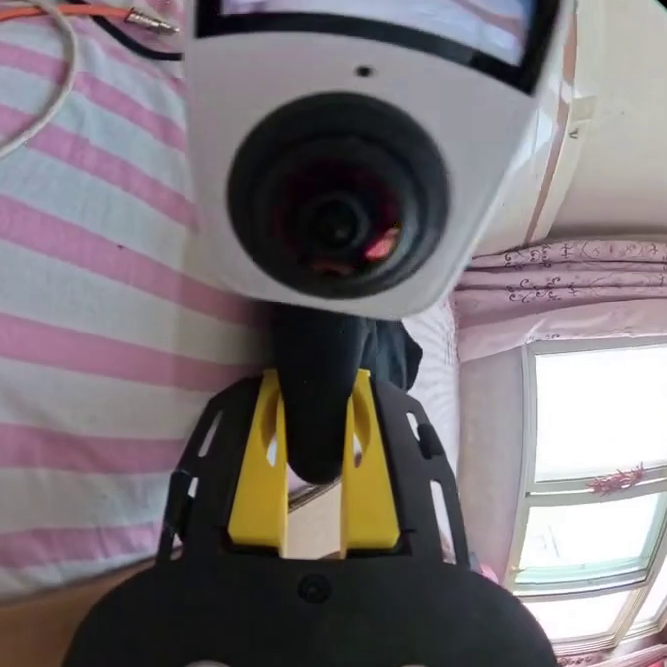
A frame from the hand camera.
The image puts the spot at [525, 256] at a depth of 4.1 feet.
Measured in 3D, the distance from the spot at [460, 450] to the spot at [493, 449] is 0.7 feet.
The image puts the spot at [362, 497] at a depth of 0.2 feet.
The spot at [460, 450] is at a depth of 5.0 feet.
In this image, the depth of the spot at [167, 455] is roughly 0.4 feet.
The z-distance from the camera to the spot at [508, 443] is 4.6 feet.
